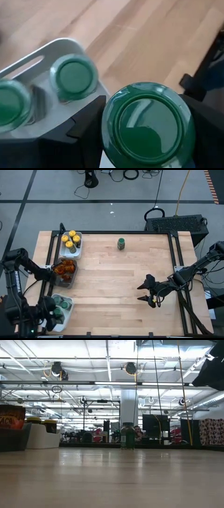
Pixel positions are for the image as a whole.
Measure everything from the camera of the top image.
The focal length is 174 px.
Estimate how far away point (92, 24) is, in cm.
29.2
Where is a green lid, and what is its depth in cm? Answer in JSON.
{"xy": [146, 108], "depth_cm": 8.1}
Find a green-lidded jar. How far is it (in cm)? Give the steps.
Location: (146, 125)
Edge pixels: (101, 125), (193, 125)
Apparent size = 193 − 101 = 92 px
Real size ≈ 4.2 cm
Distance = focal length × real size / apparent size = 174 × 4.2 / 92 = 7.9 cm
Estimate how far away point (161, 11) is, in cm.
34.0
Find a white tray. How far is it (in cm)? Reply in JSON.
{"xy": [67, 47], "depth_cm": 20.6}
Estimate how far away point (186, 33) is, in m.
0.35
